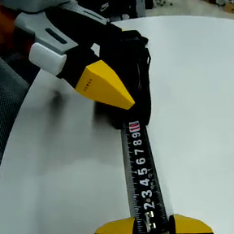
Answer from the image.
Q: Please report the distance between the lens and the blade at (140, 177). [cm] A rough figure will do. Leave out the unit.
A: 12
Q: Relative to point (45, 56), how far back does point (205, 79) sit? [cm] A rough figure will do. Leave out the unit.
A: 8
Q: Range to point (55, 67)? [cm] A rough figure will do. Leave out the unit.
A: 13
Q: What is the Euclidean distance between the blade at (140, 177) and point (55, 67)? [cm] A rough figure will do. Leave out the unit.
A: 11
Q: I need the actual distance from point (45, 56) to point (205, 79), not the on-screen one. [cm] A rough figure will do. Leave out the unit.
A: 19
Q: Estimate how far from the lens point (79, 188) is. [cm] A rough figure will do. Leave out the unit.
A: 14
